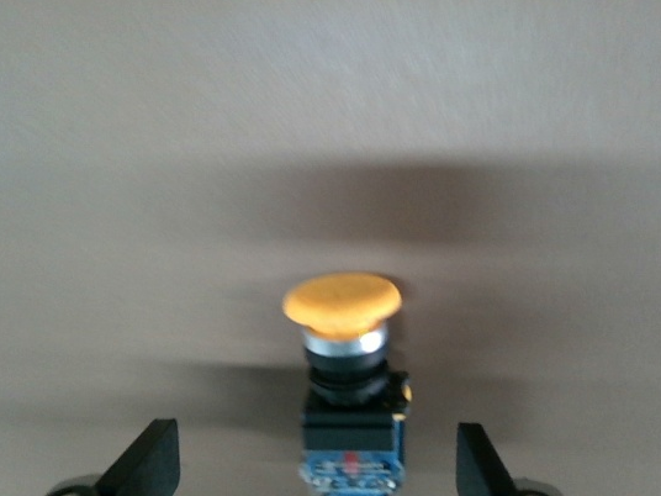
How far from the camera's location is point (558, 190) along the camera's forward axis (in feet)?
0.524

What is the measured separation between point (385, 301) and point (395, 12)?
9.5 centimetres

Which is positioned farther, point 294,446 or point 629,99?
point 294,446

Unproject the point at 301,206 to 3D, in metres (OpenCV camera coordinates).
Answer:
(-0.010, -0.015, 0.176)

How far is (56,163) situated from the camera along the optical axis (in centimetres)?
18.7

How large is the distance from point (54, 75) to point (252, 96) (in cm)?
7.4

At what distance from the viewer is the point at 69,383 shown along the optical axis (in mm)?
209

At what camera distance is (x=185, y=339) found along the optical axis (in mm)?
196

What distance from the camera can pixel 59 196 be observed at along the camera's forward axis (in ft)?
0.623

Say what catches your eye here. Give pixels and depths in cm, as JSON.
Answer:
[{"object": "button", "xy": [347, 390], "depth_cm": 16.2}]

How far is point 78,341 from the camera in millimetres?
204

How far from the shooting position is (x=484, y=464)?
0.388 ft

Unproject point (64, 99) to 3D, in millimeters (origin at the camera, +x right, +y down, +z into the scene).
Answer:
(-98, -55, 181)

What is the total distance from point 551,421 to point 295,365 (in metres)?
0.103

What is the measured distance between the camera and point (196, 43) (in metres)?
0.169

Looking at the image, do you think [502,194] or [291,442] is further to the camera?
[291,442]

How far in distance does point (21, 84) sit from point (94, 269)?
73mm

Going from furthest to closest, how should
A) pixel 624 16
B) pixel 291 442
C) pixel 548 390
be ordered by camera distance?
pixel 291 442 > pixel 548 390 > pixel 624 16
